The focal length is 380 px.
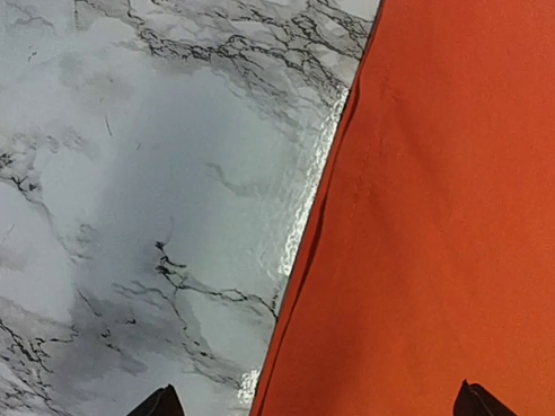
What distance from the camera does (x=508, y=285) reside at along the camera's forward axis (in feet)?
0.55

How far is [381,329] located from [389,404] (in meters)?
0.04

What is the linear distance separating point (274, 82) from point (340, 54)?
0.111 feet

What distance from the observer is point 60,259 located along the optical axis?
147mm

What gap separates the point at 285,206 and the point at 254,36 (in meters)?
0.08

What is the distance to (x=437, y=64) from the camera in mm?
166

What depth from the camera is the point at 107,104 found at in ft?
0.49

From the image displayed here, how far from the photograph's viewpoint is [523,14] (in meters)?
0.18

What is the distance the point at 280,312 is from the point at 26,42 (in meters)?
0.18

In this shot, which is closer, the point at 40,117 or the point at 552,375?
the point at 40,117

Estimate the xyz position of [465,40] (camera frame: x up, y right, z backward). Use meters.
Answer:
(0.089, 0.097, -0.169)

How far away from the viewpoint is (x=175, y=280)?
0.499ft

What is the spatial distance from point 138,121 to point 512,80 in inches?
7.50

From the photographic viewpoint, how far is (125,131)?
0.15 meters

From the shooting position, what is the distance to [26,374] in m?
0.14

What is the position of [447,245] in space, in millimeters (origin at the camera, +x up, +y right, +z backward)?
(-17, 78, -164)

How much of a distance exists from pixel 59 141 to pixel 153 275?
7.3 cm

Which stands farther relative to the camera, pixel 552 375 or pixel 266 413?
pixel 552 375

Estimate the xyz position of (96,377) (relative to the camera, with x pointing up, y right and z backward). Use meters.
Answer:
(-0.074, -0.083, -0.146)

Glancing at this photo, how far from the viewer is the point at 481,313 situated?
165mm
